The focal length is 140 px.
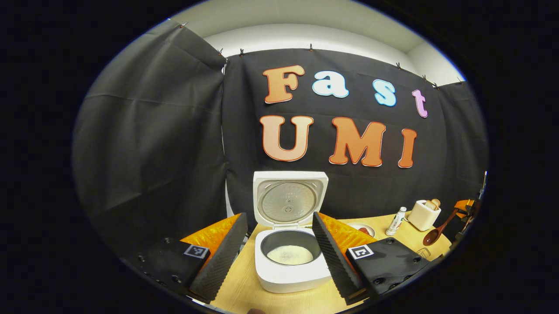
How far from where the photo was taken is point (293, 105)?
0.831m

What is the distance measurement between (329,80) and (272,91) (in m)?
0.398

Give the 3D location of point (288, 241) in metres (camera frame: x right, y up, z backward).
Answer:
(0.040, -0.386, -0.473)

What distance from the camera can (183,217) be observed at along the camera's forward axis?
0.557 m

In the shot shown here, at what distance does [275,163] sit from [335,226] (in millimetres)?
808

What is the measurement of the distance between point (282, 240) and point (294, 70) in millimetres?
1124

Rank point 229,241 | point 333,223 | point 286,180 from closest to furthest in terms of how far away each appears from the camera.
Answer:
point 229,241, point 333,223, point 286,180

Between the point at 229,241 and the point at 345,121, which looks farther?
the point at 345,121

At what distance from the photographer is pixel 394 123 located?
682mm

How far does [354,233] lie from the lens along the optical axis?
0.089m

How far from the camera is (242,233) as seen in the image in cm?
12.6

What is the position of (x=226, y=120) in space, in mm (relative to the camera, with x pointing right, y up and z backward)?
(-378, 311, -927)

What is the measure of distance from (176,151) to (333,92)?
39.06 inches

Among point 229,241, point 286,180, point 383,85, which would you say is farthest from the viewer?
point 383,85

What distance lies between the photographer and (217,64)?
770mm

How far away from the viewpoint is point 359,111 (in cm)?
73.8

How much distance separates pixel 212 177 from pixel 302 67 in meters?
1.063

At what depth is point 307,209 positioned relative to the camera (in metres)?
0.481

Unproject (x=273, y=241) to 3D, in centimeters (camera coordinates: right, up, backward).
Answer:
(-2.1, -36.3, -44.2)

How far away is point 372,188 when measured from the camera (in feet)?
2.527

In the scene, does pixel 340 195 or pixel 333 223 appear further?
pixel 340 195

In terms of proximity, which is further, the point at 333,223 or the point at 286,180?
the point at 286,180
